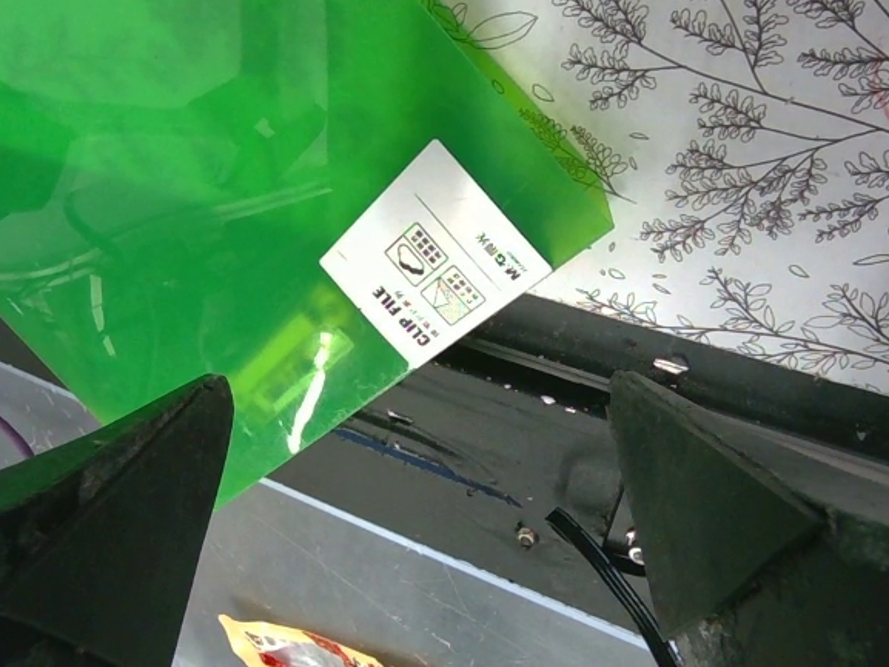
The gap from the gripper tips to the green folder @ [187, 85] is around 15.7 centimeters.
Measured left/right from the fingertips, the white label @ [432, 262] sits 0.4 centimeters right.
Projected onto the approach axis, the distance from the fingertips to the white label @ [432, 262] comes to 6.8 centimeters.
